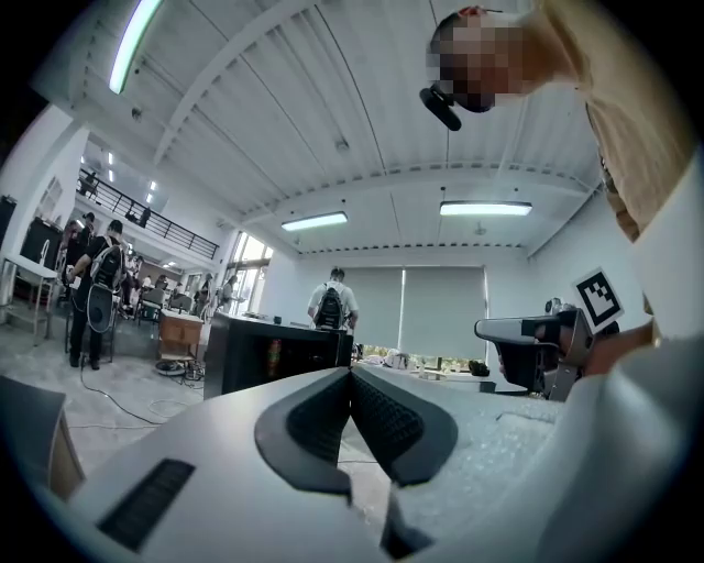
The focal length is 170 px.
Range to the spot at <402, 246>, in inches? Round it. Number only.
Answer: 141
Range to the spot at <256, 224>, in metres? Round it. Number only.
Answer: 3.18
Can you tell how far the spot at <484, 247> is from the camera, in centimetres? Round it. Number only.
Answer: 305
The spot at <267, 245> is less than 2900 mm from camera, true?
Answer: no
